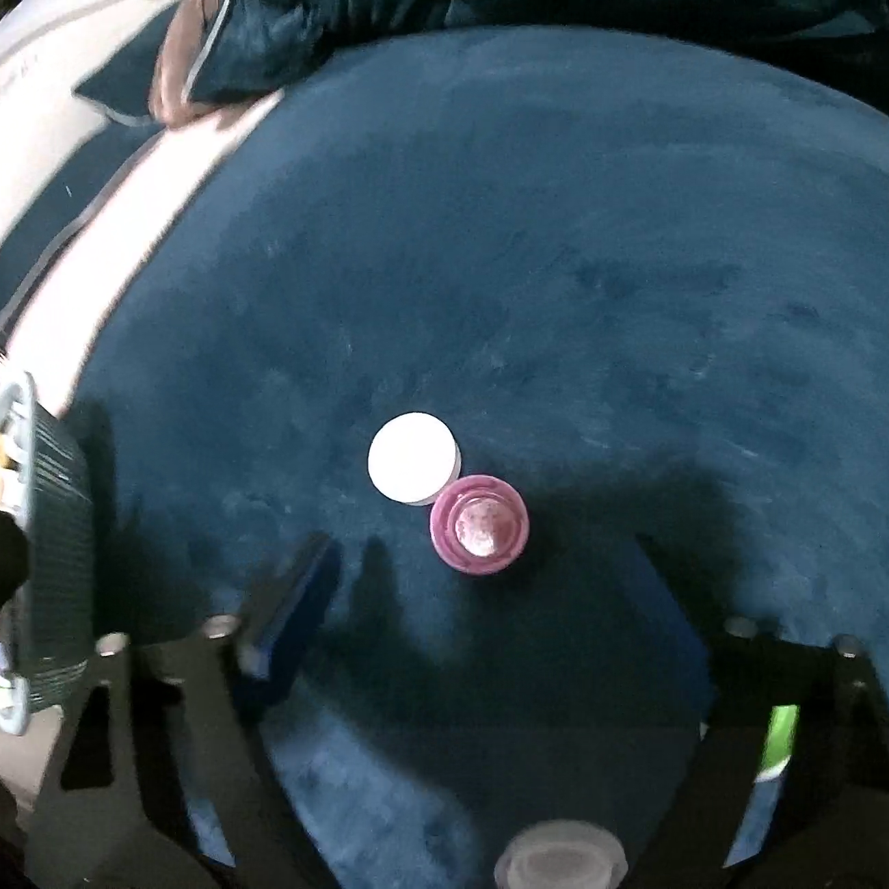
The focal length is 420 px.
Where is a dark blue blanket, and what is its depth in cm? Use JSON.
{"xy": [681, 291], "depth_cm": 14.5}
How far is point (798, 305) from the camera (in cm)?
12.9
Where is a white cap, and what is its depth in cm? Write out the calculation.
Location: (415, 452)
Edge pixels: (380, 492), (446, 426)
Apparent size = √((446 − 380)² + (492 − 426)²) = 93 px
True size ≈ 3.1 cm
Depth = focal length × true size ÷ apparent size = 420 × 3.1 ÷ 93 = 14.0 cm
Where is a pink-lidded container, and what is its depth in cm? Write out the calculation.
Location: (480, 517)
Edge pixels: (479, 475), (479, 575)
Apparent size = 575 − 475 = 100 px
True size ≈ 3.1 cm
Depth = focal length × true size ÷ apparent size = 420 × 3.1 ÷ 100 = 13.0 cm
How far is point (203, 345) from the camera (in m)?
0.206
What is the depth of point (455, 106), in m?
0.235
